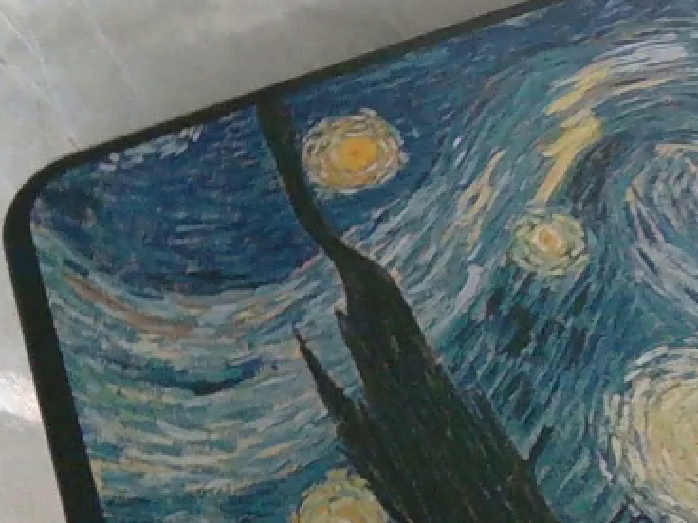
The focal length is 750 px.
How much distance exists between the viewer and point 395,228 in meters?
0.113

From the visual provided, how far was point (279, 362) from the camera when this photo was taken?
0.105m

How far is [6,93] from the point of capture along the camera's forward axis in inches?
6.72

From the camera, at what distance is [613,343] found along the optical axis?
107 mm

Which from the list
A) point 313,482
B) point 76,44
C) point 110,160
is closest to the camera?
point 313,482

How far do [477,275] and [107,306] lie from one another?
0.054 meters

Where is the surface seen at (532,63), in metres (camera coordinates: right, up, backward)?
(0.031, 0.034, -0.127)

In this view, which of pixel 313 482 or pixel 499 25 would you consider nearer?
pixel 313 482

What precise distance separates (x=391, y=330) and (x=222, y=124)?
45 mm

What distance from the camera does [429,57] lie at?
0.128 meters

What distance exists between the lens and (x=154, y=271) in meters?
0.111

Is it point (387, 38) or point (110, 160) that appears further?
point (387, 38)

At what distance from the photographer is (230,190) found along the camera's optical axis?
0.384 feet

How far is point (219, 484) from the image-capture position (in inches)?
3.90

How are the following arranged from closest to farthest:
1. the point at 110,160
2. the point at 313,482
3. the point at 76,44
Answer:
the point at 313,482 → the point at 110,160 → the point at 76,44

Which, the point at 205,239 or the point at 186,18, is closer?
the point at 205,239

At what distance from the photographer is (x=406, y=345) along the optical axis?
0.106 meters

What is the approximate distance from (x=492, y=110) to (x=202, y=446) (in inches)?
2.74

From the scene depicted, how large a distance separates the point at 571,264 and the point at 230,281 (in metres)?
0.051

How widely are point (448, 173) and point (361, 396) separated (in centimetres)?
3.8

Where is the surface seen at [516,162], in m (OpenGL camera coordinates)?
(0.027, 0.016, -0.118)

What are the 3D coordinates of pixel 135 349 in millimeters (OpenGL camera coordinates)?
(-30, -13, -106)

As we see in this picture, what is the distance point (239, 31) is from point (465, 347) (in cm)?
10.7
